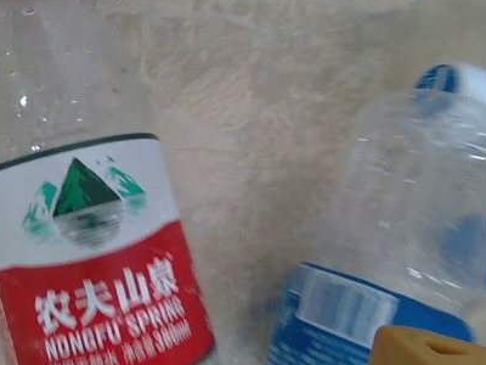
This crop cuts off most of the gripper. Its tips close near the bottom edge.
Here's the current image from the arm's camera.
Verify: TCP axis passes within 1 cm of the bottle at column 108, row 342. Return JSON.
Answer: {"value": false}
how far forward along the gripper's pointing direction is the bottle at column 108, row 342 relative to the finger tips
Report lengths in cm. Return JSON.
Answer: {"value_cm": 1.9}
